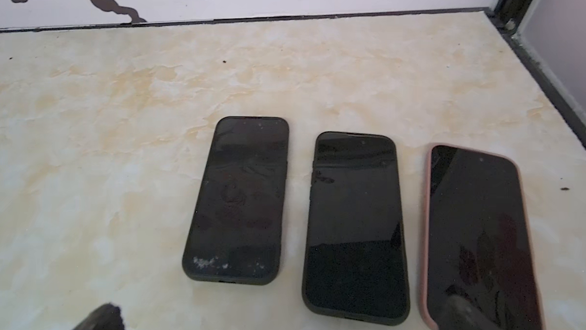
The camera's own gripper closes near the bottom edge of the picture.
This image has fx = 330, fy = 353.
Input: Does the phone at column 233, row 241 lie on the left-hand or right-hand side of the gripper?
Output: left
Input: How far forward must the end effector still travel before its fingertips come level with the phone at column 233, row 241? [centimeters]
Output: 13.2cm
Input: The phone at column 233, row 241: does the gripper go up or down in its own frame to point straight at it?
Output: down
